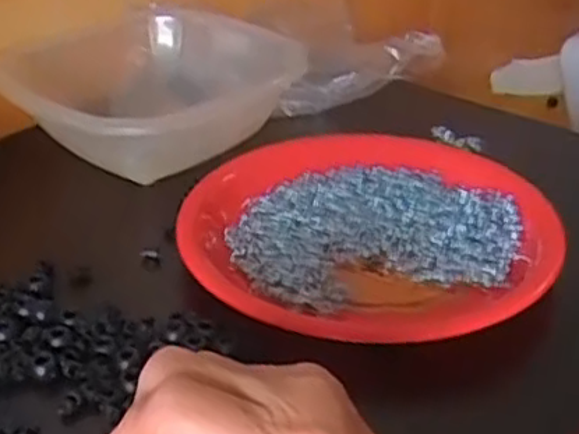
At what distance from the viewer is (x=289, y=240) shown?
50.8cm

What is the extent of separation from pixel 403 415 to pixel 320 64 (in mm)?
493

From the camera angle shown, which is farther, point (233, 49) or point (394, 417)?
point (233, 49)

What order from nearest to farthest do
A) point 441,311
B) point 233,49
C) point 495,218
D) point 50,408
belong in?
1. point 50,408
2. point 441,311
3. point 495,218
4. point 233,49

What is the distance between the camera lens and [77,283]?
19.20 inches

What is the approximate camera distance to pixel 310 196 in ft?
1.82

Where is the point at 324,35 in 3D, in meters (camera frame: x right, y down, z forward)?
(0.035, -0.185, 0.823)

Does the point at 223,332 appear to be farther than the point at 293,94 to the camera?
No

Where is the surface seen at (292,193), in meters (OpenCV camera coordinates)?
(0.002, -0.016, 0.558)

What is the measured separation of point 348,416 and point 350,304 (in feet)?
0.71

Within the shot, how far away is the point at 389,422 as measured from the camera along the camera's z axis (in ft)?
1.37

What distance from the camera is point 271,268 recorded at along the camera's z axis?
0.48m

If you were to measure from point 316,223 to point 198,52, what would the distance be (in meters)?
0.23

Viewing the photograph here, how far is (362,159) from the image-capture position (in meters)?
0.59

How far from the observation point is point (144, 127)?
0.52 meters

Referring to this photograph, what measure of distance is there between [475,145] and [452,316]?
23.3 cm

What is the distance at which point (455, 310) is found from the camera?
0.45 meters

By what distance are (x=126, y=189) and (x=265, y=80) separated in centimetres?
14.7

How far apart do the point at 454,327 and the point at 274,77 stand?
0.30 meters

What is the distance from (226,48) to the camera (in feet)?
2.18

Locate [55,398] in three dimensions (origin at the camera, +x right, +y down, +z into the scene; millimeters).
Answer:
(-121, 93, 409)

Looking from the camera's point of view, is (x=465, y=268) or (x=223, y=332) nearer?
(x=223, y=332)

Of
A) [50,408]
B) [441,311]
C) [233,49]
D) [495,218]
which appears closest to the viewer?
[50,408]
